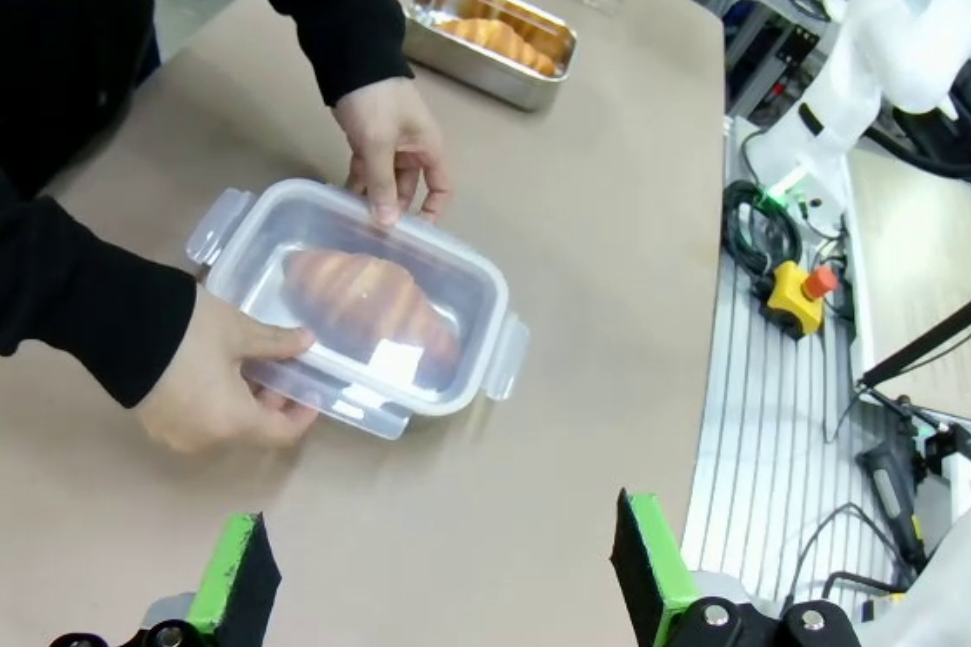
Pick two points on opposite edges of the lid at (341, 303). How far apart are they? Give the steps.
Real span ≈ 25.2 cm
Endpoints: (191, 242), (516, 375)
Apparent span = sqrt((516 - 191)^2 + (375 - 242)^2) = 351 px
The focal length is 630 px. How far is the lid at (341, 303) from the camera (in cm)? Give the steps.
Depth = focal length * real span / apparent span = 630 * 25.2 / 351 = 45.2 cm
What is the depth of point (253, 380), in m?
0.385
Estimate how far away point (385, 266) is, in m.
0.448
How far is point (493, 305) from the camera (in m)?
0.445
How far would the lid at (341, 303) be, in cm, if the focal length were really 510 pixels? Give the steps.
Depth = focal length * real span / apparent span = 510 * 25.2 / 351 = 36.6 cm
